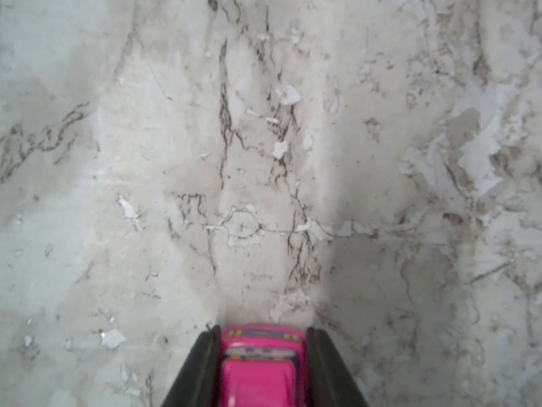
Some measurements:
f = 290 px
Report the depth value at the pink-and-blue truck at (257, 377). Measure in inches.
3.0 inches.
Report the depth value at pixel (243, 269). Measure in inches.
4.2 inches.
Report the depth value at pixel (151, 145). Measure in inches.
3.8 inches.
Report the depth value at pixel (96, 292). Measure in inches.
3.9 inches.
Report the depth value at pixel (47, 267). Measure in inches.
3.8 inches.
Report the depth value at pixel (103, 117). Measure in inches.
3.7 inches.
